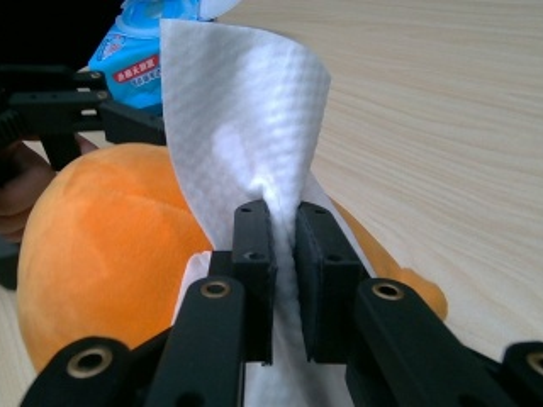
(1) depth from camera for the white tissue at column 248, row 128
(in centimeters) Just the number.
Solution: 10
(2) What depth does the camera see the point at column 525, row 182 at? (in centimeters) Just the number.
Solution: 23
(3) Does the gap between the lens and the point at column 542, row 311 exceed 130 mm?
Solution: yes
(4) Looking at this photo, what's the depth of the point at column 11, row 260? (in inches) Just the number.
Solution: 5
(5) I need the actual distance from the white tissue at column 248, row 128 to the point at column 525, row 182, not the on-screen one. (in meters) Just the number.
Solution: 0.21
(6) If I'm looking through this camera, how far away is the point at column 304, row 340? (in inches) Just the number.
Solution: 3
